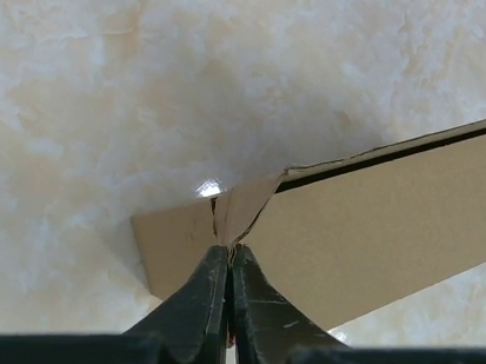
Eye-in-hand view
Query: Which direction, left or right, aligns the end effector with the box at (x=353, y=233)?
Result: right
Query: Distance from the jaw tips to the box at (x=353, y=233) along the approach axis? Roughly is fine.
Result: 0.03 m
